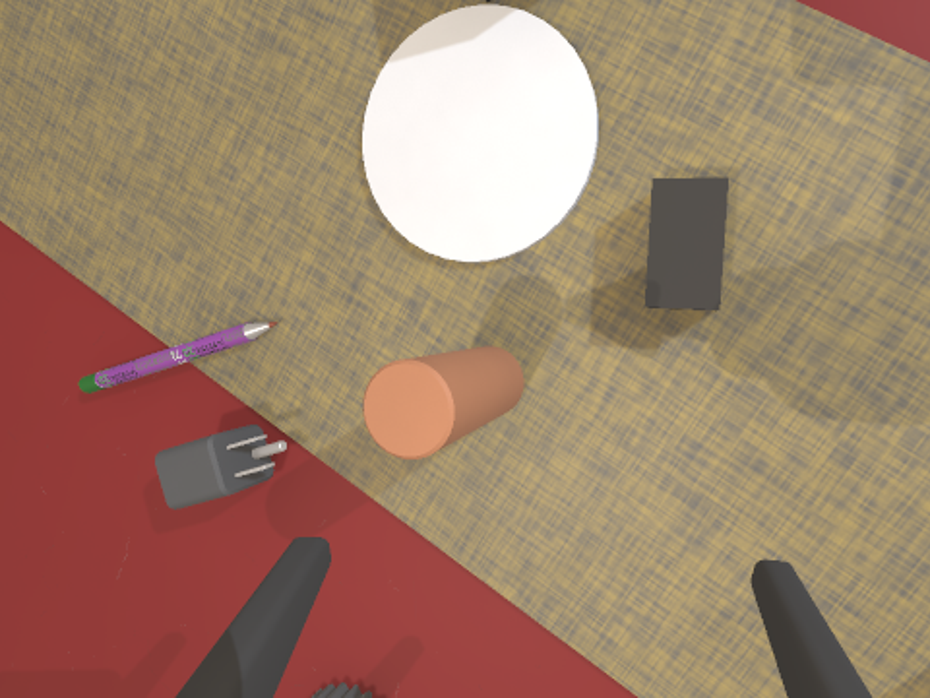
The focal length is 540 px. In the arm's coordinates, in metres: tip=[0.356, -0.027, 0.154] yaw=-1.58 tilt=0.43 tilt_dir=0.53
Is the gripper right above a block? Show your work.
Block: at (686, 243)
Where the gripper would land: (611, 437)
Error right in the image ~ 0.025 m
Error up in the image ~ 0.075 m
Image right, in the arm's axes = (cos(yaw), sin(yaw)) = (cos(-1.58), sin(-1.58)) = (-0.009, -1.000)
Image up, in the arm's axes = (-sin(yaw), cos(yaw)) = (1.000, -0.009)
Move = error right * image right + error up * image up = 0.025 * (-0.009, -1.000) + 0.075 * (1.000, -0.009) = (0.075, -0.026) m
New position = tip + move = (0.356, -0.027) + (0.075, -0.026) = (0.431, -0.053) m
Length of the move = sqrt(0.075**2 + (-0.026)**2) = 0.079 m
Lined up (within 0.02 m)? 0.079 >= 0.02, so no
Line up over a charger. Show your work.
Charger: at (216, 466)
Where the gripper would land: (611, 437)
Error right in the image ~ -0.163 m
Error up in the image ~ -0.022 m
Image right, in the arm's axes = (cos(yaw), sin(yaw)) = (cos(-1.58), sin(-1.58)) = (-0.009, -1.000)
Image up, in the arm's axes = (-sin(yaw), cos(yaw)) = (1.000, -0.009)
Move = error right * image right + error up * image up = -0.163 * (-0.009, -1.000) + (-0.022) * (1.000, -0.009) = (-0.021, 0.163) m
New position = tip + move = (0.356, -0.027) + (-0.021, 0.163) = (0.335, 0.136) m
Length of the move = sqrt((-0.021)**2 + 0.163**2) = 0.164 m
Already lined up (within 0.02 m)? 0.164 >= 0.02, so no
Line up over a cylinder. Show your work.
Cylinder: at (438, 398)
Where the gripper would land: (611, 437)
Error right in the image ~ -0.041 m
Error up in the image ~ 0.024 m
Image right, in the arm's axes = (cos(yaw), sin(yaw)) = (cos(-1.58), sin(-1.58)) = (-0.009, -1.000)
Image up, in the arm's axes = (-sin(yaw), cos(yaw)) = (1.000, -0.009)
Move = error right * image right + error up * image up = -0.041 * (-0.009, -1.000) + 0.024 * (1.000, -0.009) = (0.024, 0.041) m
New position = tip + move = (0.356, -0.027) + (0.024, 0.041) = (0.380, 0.014) m
Length of the move = sqrt(0.024**2 + 0.041**2) = 0.048 m
Already lined up (within 0.02 m)? 0.048 >= 0.02, so no
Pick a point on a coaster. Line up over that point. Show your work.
Coaster: at (481, 134)
Where the gripper would land: (611, 437)
Error right in the image ~ -0.058 m
Error up in the image ~ 0.119 m
Image right, in the arm's axes = (cos(yaw), sin(yaw)) = (cos(-1.58), sin(-1.58)) = (-0.009, -1.000)
Image up, in the arm's axes = (-sin(yaw), cos(yaw)) = (1.000, -0.009)
Move = error right * image right + error up * image up = -0.058 * (-0.009, -1.000) + 0.119 * (1.000, -0.009) = (0.120, 0.057) m
New position = tip + move = (0.356, -0.027) + (0.120, 0.057) = (0.476, 0.030) m
Length of the move = sqrt(0.120**2 + 0.057**2) = 0.133 m
Already lined up (within 0.02 m)? 0.133 >= 0.02, so no
